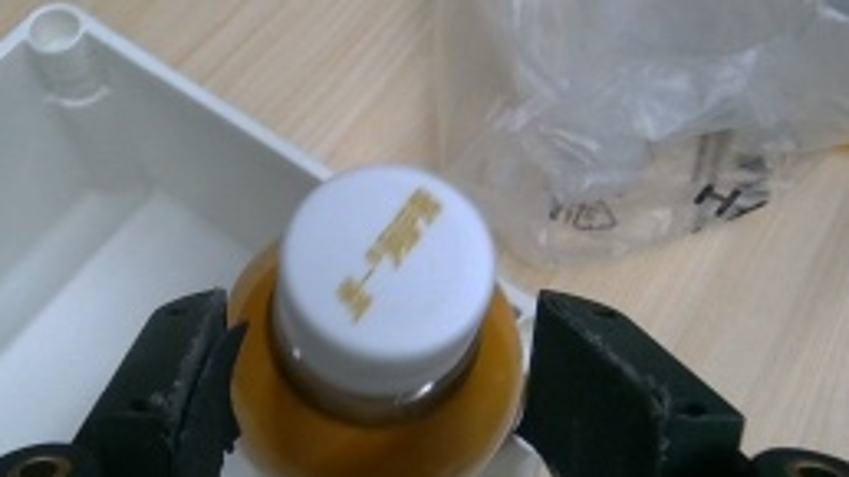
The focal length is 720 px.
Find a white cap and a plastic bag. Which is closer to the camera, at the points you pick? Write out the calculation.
White cap: pixel (383, 287), depth: about 9.4 cm
Plastic bag: pixel (679, 47), depth: about 23.1 cm
Depths: 9.4 < 23.1
Closer: white cap
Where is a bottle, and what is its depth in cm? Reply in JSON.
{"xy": [380, 360], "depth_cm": 9.2}
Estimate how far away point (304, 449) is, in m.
0.104
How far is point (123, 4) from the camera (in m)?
0.324
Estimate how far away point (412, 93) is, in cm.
30.7
